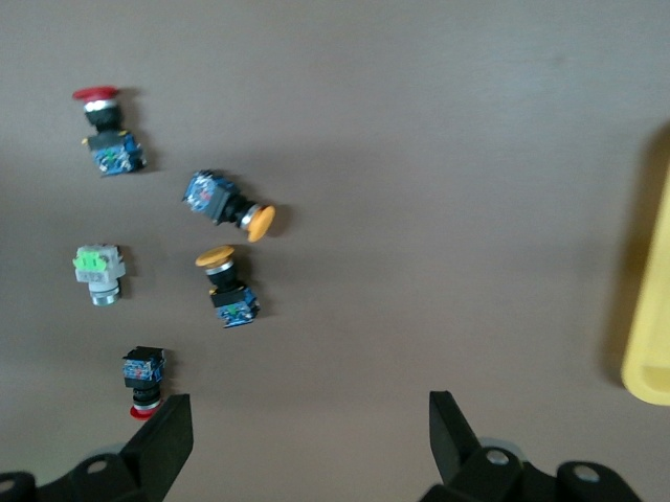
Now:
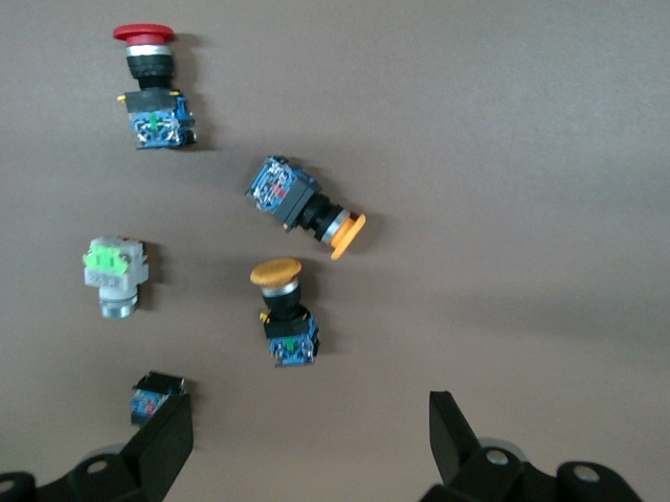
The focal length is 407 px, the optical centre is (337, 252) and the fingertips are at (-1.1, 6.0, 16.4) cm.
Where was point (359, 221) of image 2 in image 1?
[266, 211]
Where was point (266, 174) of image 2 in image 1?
[194, 184]
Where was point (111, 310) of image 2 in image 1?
[99, 299]
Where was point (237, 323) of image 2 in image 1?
[195, 300]
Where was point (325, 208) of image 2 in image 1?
[240, 205]
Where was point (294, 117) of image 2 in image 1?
[214, 140]
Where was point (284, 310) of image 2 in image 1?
[224, 284]
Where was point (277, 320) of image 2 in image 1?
[221, 292]
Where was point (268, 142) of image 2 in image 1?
[198, 160]
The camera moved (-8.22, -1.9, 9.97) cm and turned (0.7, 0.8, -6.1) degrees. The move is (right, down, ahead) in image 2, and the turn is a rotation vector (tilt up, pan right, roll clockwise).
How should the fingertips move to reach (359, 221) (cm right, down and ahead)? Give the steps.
In image 1: (266, 211)
Lens distortion: small
Without the rotation = (266, 211) rotated by (-0.7, -0.8, 6.1) degrees = (265, 208)
Shift in x = 265 − 359 = -94 px
Pixels from centre = 265 − 337 = -72 px
Depth = (focal length × move right − pixels from centre × move ahead) / shift = (407 × (-8.22) − (-72) × 9.97) / (-94) = (-3345.54 − (-717.84)) / (-94) = -2627.7 / (-94) = 28.0 cm
Right of the camera = (x − centre x) × depth / focal length = (359 − 337) × 28.0 / 407 = 1.5 cm
Down from the camera = (y − centre y) × depth / focal length = (221 − 252) × 28.0 / 407 = -2.1 cm
From the fingertips = (right, down, depth) − fingertips = (1.5, -2.1, 28.0) − (-1.1, 6.0, 16.4) = (2.6, -8.1, 11.6) cm
Between the fingers? no
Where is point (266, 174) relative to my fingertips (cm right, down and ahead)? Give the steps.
In image 1: (194, 184)
Lens distortion: small
Without the rotation = (194, 184) rotated by (-0.7, -0.8, 6.1) degrees = (196, 174)
Shift in x = 196 − 266 = -70 px
Pixels from centre = 196 − 337 = -141 px
Depth = (focal length × move right − pixels from centre × move ahead) / shift = (407 × (-8.22) − (-141) × 9.97) / (-70) = (-3345.54 − (-1405.77)) / (-70) = -1939.77 / (-70) = 27.7 cm
Right of the camera = (x − centre x) × depth / focal length = (266 − 337) × 27.7 / 407 = -4.8 cm
Down from the camera = (y − centre y) × depth / focal length = (174 − 252) × 27.7 / 407 = -5.3 cm
From the fingertips = (right, down, depth) − fingertips = (-4.8, -5.3, 27.7) − (-1.1, 6.0, 16.4) = (-3.7, -11.3, 11.3) cm
Between the fingers? no
